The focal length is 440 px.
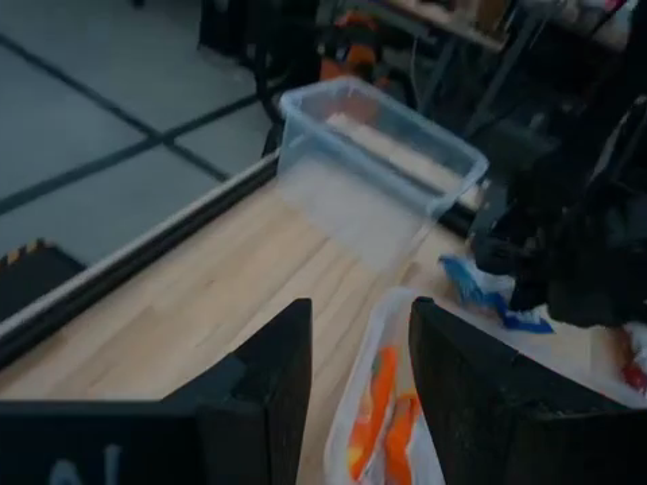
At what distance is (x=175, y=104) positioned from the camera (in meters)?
2.379

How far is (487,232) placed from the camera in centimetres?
70.1

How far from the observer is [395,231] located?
551 mm

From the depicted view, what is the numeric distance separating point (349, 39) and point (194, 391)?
255.4cm

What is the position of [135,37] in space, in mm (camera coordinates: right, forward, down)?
(-1206, 2801, -1318)

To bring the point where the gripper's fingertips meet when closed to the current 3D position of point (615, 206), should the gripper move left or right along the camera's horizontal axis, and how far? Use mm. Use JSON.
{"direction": "right", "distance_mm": 239}

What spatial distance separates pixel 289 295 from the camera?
0.529 m

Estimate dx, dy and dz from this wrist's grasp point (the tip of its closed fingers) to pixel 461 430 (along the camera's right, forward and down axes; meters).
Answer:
(0.013, -0.033, 0.013)

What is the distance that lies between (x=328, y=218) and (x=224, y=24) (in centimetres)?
282.0

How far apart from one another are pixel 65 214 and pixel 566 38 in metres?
2.835

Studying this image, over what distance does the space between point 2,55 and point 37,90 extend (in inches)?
14.22

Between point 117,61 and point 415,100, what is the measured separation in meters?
1.889

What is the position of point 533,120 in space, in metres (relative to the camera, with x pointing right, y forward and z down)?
(1.313, 2.713, -0.764)

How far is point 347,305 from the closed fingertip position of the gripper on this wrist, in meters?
0.439

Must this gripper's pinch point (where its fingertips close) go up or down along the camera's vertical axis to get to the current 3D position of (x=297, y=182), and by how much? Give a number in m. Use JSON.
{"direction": "up", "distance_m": 0.106}

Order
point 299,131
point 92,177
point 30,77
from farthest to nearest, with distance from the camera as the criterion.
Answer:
point 30,77
point 92,177
point 299,131

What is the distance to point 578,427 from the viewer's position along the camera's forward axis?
0.046m

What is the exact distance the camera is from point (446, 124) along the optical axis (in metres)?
3.118

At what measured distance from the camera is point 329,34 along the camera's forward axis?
2.385m

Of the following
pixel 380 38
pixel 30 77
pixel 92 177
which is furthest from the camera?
pixel 380 38

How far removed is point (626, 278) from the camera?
0.346 m

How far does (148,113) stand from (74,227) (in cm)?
89.0

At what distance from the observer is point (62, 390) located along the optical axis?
37.8 cm

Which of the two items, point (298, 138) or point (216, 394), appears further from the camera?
point (298, 138)

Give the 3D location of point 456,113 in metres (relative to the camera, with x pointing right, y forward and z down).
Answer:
(0.972, 3.188, -0.942)

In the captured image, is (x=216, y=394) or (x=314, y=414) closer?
(x=216, y=394)

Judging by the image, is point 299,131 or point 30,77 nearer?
point 299,131
